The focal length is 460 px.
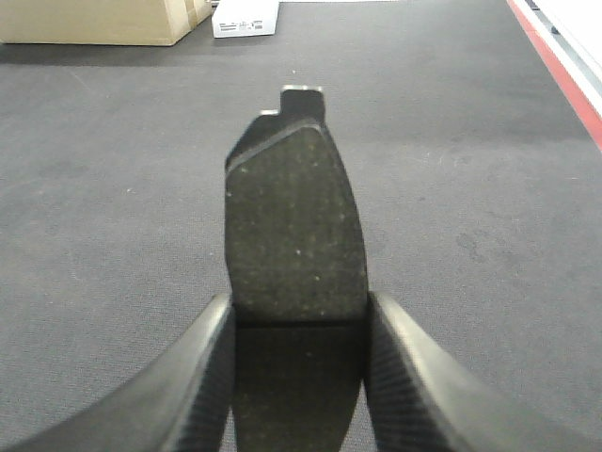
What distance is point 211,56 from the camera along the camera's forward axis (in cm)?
99.0

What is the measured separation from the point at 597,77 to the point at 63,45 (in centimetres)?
110.6

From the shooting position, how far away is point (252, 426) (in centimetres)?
13.0

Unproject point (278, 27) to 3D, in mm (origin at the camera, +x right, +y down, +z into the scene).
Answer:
(-52, -435, 1106)

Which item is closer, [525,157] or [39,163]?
[525,157]

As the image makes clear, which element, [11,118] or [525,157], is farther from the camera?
[11,118]

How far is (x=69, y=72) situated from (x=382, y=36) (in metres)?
0.662

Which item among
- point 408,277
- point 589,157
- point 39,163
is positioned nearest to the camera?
point 408,277

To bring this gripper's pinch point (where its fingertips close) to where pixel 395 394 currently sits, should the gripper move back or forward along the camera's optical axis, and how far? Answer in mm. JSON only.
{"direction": "back", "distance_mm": 27}

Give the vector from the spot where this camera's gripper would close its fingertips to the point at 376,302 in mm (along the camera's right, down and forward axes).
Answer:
(18, -8, -10)

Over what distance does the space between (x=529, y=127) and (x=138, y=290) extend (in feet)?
1.865

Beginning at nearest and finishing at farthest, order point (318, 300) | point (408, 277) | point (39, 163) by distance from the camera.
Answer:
point (318, 300) → point (408, 277) → point (39, 163)

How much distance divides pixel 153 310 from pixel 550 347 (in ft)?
1.170

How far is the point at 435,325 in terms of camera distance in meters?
0.416

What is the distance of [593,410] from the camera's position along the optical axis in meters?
0.348

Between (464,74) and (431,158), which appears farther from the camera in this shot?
(464,74)

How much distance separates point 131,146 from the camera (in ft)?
2.315

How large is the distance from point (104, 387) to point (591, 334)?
413 mm

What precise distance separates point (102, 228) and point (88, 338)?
0.162 meters

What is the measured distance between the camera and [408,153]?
2.101ft

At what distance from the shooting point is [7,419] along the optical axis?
1.228ft

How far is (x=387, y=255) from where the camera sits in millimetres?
489

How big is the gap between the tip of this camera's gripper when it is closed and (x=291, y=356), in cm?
0.9

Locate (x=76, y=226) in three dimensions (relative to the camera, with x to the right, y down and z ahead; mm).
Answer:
(-268, 19, 561)

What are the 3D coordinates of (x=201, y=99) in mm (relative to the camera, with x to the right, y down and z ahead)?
(-174, -197, 821)

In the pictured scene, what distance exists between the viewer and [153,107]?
0.806m

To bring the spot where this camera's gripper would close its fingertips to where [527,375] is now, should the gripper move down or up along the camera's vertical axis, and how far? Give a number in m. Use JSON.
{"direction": "down", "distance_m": 0.101}
